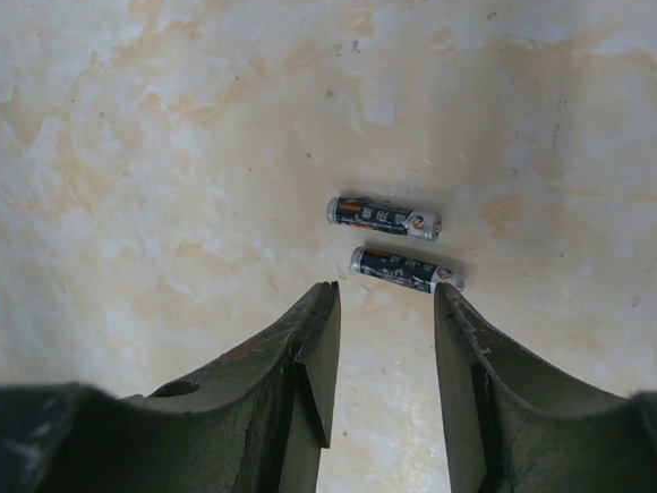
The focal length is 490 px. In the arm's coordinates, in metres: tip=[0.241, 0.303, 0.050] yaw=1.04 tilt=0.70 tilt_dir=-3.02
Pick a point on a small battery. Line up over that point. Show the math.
Small battery: at (418, 274)
Where the gripper would land: (429, 252)
Offset right in the image ≈ -0.001 m
Offset up in the image ≈ -0.005 m
Image right, in the arm's axes = (cos(yaw), sin(yaw)) = (cos(1.04), sin(1.04)) = (0.506, 0.862)
Image up, in the arm's axes = (-sin(yaw), cos(yaw)) = (-0.862, 0.506)
Move = offset right × image right + offset up × image up = -0.001 × (0.506, 0.862) + (-0.005) × (-0.862, 0.506) = (0.004, -0.003) m
Goal = tip + move = (0.241, 0.303) + (0.004, -0.003) = (0.245, 0.300) m
Length of the move = √(0.004² + (-0.003)²) = 0.005 m
Lined up before moving (within 0.02 m)? 0.005 < 0.02, so yes
